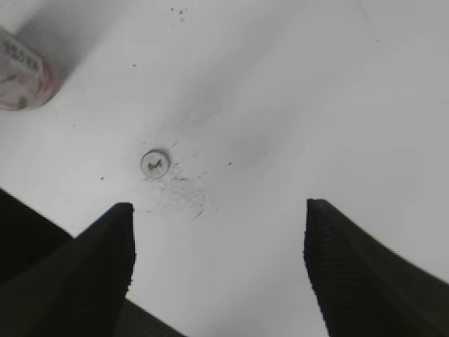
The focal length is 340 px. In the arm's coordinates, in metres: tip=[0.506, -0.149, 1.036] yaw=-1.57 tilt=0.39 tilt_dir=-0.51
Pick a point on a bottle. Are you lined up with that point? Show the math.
Bottle: at (27, 83)
Where the gripper would land: (171, 157)
Error right in the picture ≈ -0.120 m
Error up in the picture ≈ 0.068 m
Picture right, in the arm's axes = (cos(yaw), sin(yaw)) = (cos(-1.57), sin(-1.57)) = (0.001, -1.000)
Picture up, in the arm's axes = (-sin(yaw), cos(yaw)) = (1.000, 0.001)
Move = error right × picture right + error up × picture up = -0.120 × (0.001, -1.000) + 0.068 × (1.000, 0.001) = (0.068, 0.120) m
Goal = tip + move = (0.506, -0.149) + (0.068, 0.120) = (0.574, -0.029) m
Length of the move = √(0.068² + 0.120²) = 0.138 m
Lined up (within 0.02 m)? 0.138 ≥ 0.02, so no
